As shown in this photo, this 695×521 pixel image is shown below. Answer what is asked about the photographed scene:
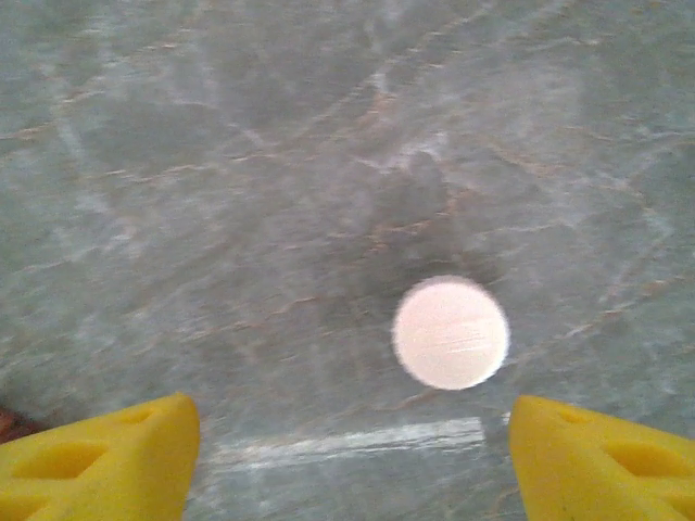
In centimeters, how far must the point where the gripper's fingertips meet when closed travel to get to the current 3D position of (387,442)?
9.7

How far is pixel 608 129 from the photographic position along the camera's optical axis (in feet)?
0.49

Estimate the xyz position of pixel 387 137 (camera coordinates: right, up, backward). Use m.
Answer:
(0.014, 0.046, -0.163)

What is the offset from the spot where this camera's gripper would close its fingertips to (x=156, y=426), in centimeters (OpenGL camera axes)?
(-3.5, 0.5, 1.8)

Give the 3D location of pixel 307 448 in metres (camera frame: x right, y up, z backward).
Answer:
(-0.019, -0.084, -0.185)

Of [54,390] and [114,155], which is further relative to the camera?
[54,390]

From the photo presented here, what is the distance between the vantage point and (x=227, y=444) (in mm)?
191

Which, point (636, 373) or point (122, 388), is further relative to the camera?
point (122, 388)

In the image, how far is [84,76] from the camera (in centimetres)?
17.8

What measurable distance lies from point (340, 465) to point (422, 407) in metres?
0.05

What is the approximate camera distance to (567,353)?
16.3cm

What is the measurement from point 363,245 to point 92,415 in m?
0.15

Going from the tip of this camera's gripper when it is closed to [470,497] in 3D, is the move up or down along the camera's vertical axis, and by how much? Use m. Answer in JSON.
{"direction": "down", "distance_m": 0.066}

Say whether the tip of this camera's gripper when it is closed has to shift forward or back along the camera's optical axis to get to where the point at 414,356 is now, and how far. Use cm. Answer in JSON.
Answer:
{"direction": "forward", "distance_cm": 6.4}

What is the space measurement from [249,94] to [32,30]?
0.10 metres

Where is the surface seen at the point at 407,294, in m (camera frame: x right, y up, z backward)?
(0.022, -0.015, -0.169)

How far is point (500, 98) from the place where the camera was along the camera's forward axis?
155 mm

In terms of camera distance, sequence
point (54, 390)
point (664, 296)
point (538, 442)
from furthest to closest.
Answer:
point (54, 390) > point (664, 296) > point (538, 442)

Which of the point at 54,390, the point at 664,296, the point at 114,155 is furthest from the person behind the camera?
the point at 54,390

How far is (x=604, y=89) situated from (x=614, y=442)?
0.423 ft

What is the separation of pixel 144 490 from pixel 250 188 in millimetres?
123

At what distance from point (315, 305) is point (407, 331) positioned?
1.62 inches

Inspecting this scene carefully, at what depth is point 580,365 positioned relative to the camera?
0.16 metres

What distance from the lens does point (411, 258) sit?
16.8 cm

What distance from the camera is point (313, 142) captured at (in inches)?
6.59

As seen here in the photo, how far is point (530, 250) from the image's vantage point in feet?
0.53

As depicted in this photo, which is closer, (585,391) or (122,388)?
(585,391)
